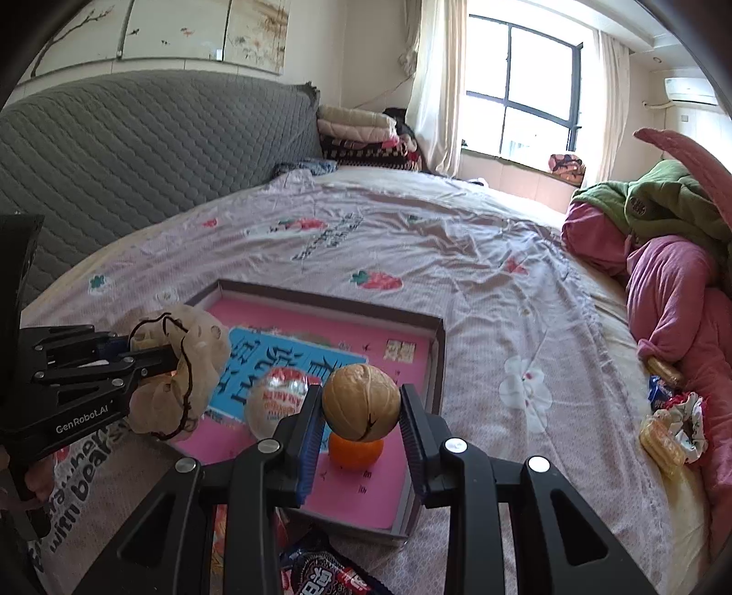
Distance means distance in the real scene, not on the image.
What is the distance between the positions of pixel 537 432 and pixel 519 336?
0.472ft

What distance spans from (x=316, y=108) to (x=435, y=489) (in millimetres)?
1988

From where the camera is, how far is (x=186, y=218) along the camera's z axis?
64.1 cm

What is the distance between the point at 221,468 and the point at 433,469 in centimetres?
6.2

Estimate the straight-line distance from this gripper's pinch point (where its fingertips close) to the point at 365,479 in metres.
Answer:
0.088

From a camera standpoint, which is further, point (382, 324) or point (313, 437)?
point (382, 324)

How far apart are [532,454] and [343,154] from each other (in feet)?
6.322

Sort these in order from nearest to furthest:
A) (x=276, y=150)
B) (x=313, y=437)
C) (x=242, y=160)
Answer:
(x=313, y=437)
(x=242, y=160)
(x=276, y=150)

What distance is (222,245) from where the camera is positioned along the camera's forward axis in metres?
0.491

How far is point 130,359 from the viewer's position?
0.403 feet

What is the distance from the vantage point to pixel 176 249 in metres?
0.474

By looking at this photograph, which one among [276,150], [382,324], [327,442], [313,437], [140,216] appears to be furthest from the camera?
[276,150]

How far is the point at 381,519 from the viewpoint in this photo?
0.494 feet

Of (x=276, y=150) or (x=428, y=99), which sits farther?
(x=428, y=99)

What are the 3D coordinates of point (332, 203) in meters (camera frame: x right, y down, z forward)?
(-0.084, -0.324, 0.729)

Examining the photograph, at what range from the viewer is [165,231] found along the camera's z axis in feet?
1.785

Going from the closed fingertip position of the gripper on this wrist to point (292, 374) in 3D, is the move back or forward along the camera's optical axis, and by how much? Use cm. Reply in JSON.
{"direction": "forward", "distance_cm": 6.8}

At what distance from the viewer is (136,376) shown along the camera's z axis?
12.2cm

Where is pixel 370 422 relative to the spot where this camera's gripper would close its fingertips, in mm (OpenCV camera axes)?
(2, 1, -31)

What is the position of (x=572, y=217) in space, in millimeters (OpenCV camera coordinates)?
(634, -312, 635)

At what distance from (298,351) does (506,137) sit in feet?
11.437

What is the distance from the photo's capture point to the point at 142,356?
0.442 ft

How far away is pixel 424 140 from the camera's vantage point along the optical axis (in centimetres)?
205.1

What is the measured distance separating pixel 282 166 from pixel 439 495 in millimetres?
1455

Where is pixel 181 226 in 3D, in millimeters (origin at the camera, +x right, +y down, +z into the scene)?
(-459, -238, 576)

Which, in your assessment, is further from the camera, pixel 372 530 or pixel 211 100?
pixel 211 100

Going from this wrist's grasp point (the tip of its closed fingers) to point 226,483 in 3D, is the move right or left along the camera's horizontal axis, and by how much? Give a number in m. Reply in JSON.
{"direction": "left", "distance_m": 0.039}
